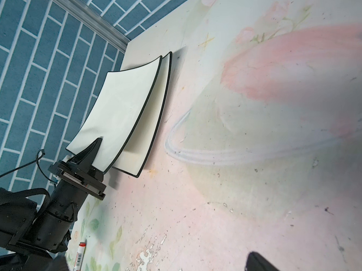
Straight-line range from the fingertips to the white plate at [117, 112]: 32.9 centimeters.
